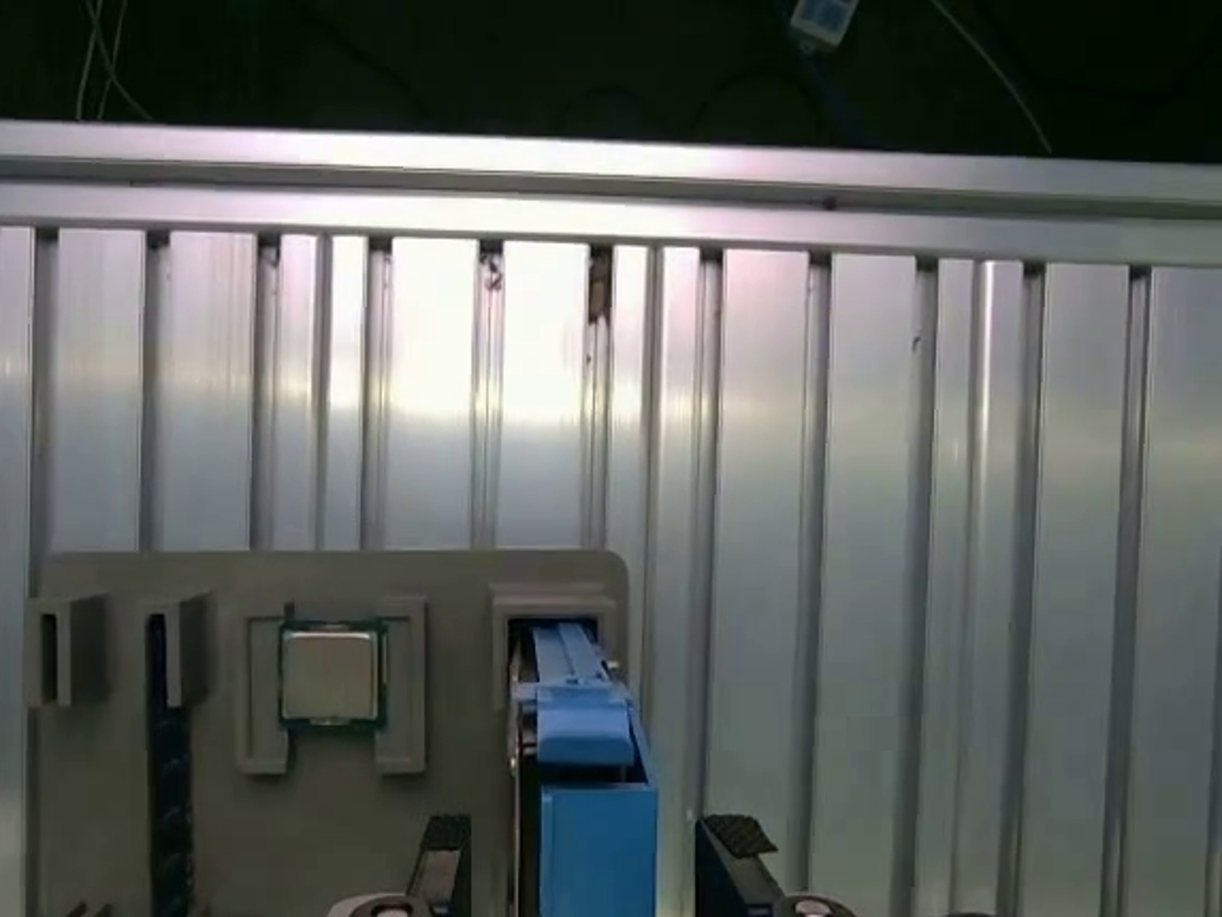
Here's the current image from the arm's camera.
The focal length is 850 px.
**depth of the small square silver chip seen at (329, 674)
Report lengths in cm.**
About 28.6 cm from the camera.

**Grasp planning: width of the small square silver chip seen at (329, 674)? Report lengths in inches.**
Around 1.3 in, I'd say.

